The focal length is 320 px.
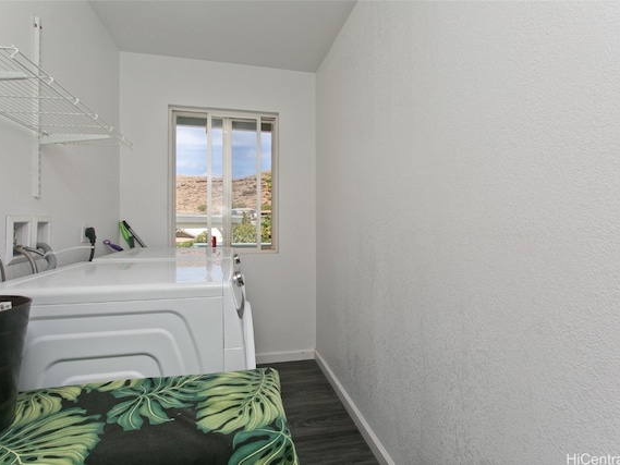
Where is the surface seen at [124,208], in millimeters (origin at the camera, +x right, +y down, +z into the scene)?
(-1457, -189, 2503)

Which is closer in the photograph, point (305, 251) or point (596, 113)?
point (596, 113)

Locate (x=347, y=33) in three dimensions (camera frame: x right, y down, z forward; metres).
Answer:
(0.24, -1.30, 2.09)

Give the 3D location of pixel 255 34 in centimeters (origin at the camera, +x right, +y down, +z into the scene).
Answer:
(-38, -139, 224)

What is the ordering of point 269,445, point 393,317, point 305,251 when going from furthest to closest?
point 305,251 > point 393,317 > point 269,445

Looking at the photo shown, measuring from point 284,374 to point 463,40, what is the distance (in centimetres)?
242

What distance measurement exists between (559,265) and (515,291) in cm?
14

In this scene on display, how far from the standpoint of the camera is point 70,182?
1710 millimetres

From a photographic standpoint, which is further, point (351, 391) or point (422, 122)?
point (351, 391)

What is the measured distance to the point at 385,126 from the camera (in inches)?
61.4

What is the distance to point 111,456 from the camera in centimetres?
50

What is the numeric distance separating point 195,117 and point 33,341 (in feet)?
7.68

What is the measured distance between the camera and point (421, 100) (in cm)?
125

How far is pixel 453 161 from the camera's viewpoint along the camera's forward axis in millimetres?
1067

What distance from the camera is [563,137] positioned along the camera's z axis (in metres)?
0.70

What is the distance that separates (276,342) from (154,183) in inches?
66.0

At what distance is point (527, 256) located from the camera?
2.60 feet

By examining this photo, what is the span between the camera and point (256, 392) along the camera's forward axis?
2.19 ft

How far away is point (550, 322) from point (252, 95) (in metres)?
2.63

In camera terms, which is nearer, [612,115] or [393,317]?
[612,115]

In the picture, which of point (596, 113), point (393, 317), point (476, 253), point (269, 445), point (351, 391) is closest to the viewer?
point (269, 445)

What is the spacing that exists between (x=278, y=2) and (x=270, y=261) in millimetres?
1858

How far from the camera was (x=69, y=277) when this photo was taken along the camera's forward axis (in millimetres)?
1015
